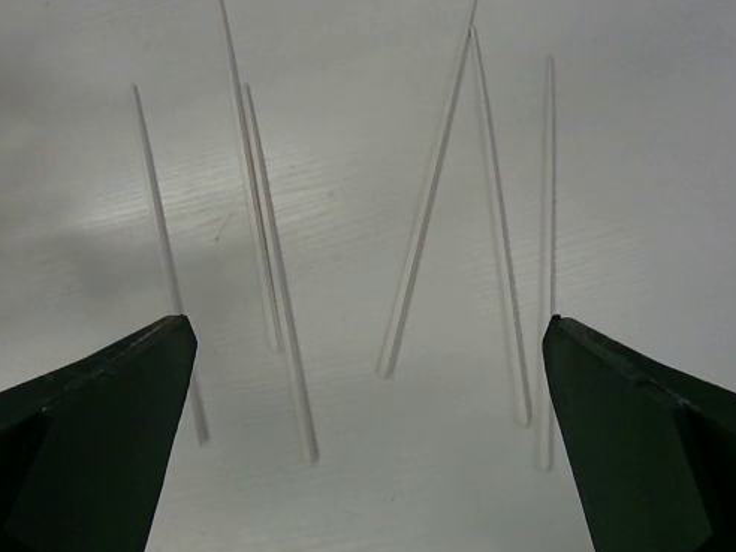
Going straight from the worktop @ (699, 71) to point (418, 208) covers 18 cm.
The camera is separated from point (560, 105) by 34 cm.
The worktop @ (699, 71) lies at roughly 33 cm from the camera.
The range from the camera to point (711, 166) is 32 cm.
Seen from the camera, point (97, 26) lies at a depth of 39 cm.
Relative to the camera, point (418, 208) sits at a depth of 34 cm.
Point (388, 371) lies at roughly 34 cm from the camera.
